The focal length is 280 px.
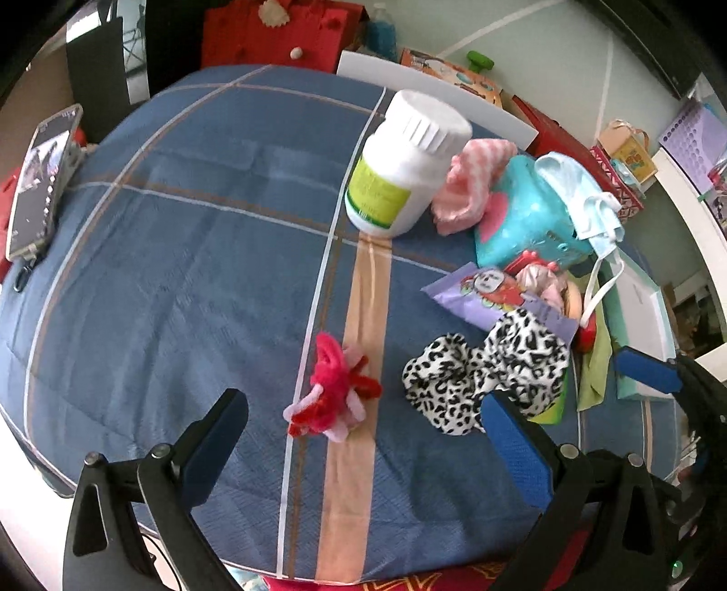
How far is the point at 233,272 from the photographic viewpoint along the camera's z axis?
157mm

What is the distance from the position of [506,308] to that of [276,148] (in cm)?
21.9

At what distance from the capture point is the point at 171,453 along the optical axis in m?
0.06

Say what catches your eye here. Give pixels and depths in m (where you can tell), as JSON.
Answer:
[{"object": "blue face mask", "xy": [582, 200], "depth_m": 0.136}, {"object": "phone", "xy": [41, 172]}, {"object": "white pill bottle", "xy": [404, 160], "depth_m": 0.139}, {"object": "leopard-print scrunchie", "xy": [486, 378], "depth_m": 0.137}, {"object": "purple snack packet", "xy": [490, 292], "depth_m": 0.160}, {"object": "pink striped cloth", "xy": [472, 182], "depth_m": 0.169}]

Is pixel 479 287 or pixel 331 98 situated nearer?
pixel 479 287

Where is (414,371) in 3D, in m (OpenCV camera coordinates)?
(0.028, 0.031, 0.147)

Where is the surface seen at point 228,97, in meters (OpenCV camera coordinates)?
(-0.157, -0.253, 0.228)

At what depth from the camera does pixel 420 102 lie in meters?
0.12

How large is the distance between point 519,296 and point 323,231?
13.8cm

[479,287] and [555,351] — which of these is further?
[479,287]

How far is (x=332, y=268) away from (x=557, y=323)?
152 mm

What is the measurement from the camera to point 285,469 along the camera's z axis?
0.12m

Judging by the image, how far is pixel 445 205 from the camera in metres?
0.17

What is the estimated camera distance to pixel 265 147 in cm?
20.2

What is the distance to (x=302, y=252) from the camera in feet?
0.58

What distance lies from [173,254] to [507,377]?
21.1 centimetres

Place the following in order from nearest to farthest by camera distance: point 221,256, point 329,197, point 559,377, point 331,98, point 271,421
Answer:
1. point 559,377
2. point 271,421
3. point 221,256
4. point 329,197
5. point 331,98

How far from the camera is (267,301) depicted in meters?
0.16
